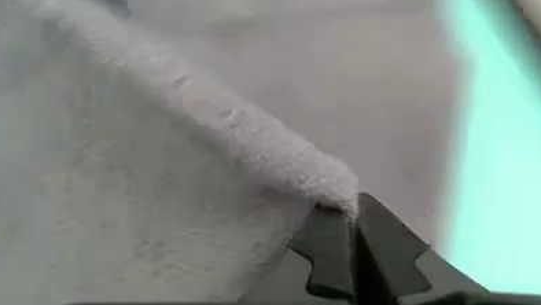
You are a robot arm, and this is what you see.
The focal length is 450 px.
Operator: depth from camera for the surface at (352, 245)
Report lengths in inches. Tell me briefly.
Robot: About 3.3 in.
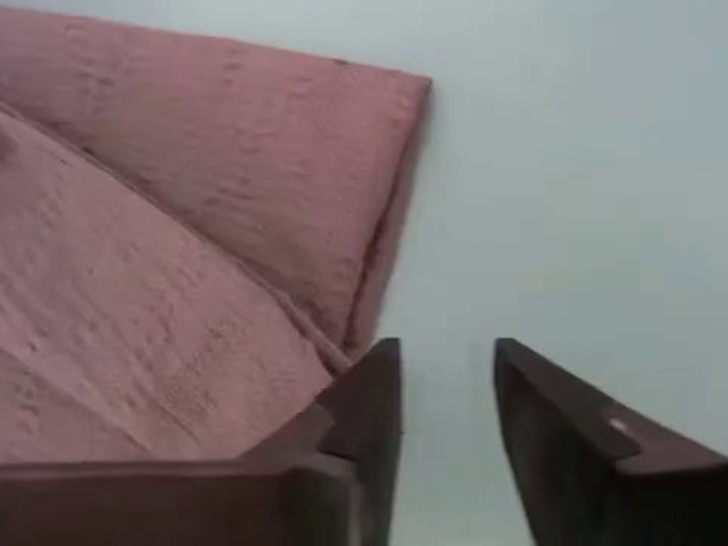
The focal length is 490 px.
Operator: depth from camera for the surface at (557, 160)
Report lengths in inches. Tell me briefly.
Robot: About 7.1 in.
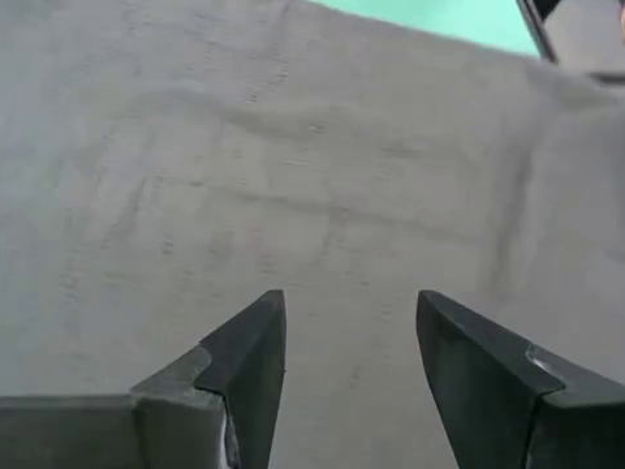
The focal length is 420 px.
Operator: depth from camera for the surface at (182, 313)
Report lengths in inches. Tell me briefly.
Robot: About 10.7 in.
